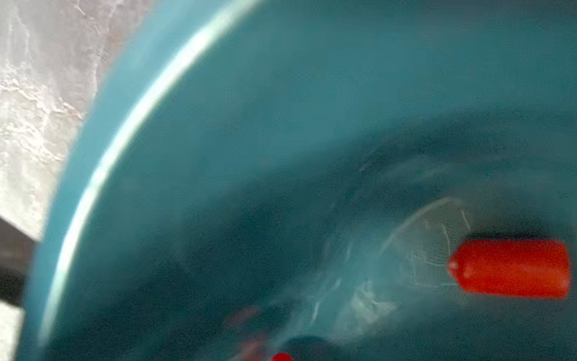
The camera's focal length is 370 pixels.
Q: Tell me the distance from the camera to the surface at x=561, y=206.
A. 131 millimeters
B. 19 millimeters
C. 36 millimeters
D. 69 millimeters
A: D
Q: I need to know if the surface at x=476, y=298 is closer than 49 millimeters to the camera.
A. No
B. Yes
A: A
Q: Estimate how far from the lens the surface at x=349, y=335 is.
A. 145 millimeters
B. 237 millimeters
C. 89 millimeters
A: C
Q: Which would the camera see as farther away: the surface at x=397, y=297 or the surface at x=42, y=22?
A. the surface at x=397, y=297
B. the surface at x=42, y=22
A: B
